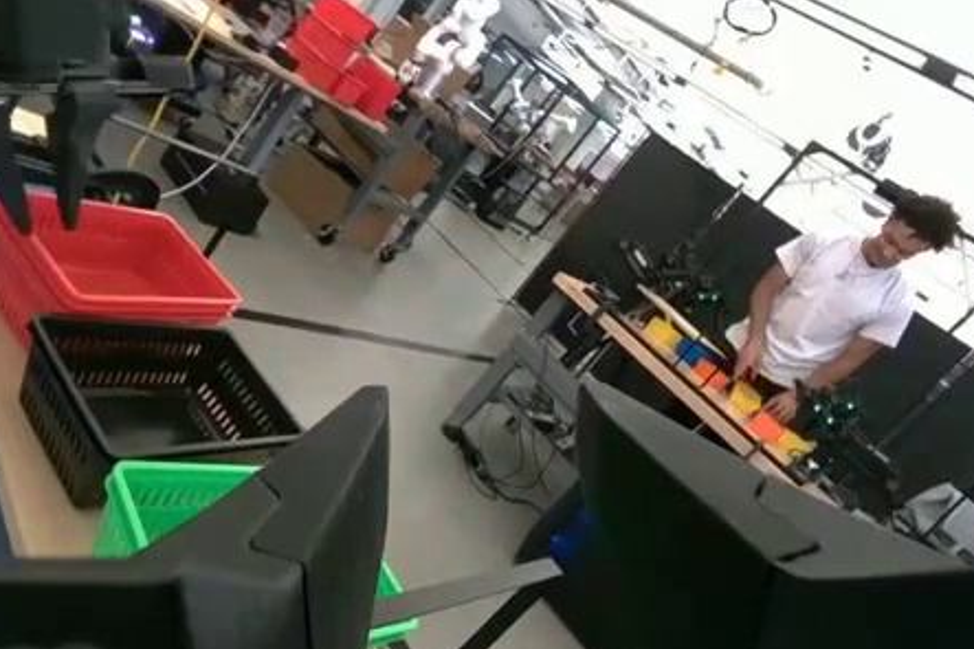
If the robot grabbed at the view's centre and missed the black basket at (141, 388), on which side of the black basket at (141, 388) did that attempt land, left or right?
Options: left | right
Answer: right
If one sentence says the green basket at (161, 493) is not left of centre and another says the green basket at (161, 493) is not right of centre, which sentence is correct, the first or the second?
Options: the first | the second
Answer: the second
